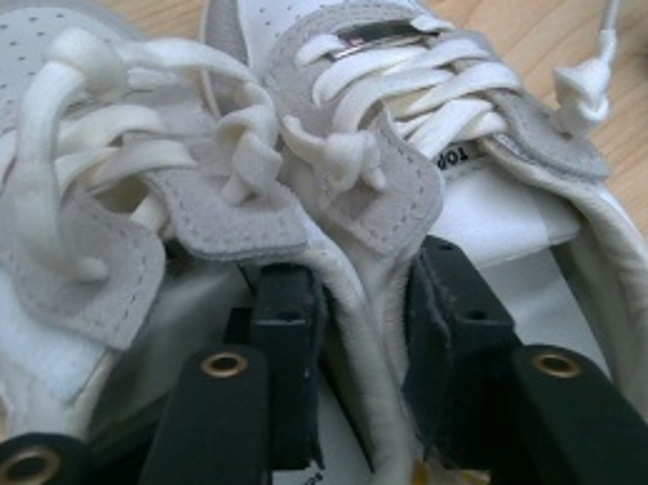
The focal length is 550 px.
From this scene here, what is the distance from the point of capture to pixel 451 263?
0.09 meters

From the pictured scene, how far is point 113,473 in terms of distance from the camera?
61mm

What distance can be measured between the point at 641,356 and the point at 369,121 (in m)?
0.07

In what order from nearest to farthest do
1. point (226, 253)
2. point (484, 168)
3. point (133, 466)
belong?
1. point (133, 466)
2. point (226, 253)
3. point (484, 168)

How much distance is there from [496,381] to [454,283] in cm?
1.6

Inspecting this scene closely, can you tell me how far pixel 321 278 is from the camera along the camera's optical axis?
0.09 metres

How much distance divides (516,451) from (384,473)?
2.8cm

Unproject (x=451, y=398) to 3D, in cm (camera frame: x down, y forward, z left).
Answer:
(2.2, 7.5, -1.7)

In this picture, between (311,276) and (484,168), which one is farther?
(484,168)

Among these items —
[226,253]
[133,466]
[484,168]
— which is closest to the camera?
[133,466]

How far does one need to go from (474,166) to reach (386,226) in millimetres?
33

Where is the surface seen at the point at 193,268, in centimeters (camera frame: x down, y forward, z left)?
(0.5, 9.6, 2.3)

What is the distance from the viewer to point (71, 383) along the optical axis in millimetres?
82

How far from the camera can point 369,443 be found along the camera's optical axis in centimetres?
9.2

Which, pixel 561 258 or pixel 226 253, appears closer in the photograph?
pixel 226 253

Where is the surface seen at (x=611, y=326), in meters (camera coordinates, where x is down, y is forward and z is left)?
(0.017, 0.111, -0.058)

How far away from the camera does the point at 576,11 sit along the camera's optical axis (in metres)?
0.20

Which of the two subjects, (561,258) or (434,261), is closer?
(434,261)

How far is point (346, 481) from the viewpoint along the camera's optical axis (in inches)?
3.57

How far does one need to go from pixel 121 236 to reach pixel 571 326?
9.0cm

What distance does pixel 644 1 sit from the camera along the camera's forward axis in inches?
8.38

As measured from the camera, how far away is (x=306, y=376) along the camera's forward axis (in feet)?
0.24
